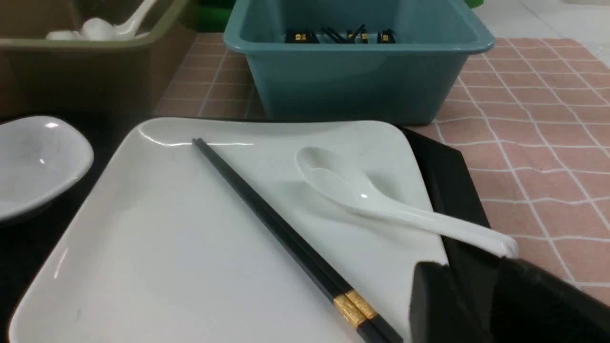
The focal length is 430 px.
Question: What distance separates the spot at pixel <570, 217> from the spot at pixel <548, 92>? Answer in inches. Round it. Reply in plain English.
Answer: It's about 9 in.

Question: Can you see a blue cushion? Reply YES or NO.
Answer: NO

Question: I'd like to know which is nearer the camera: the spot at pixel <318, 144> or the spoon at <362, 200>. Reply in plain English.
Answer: That's the spoon at <362, 200>.

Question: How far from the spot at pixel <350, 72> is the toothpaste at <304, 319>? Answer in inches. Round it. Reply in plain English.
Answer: I'd need a view that shows the toothpaste, and this one doesn't.

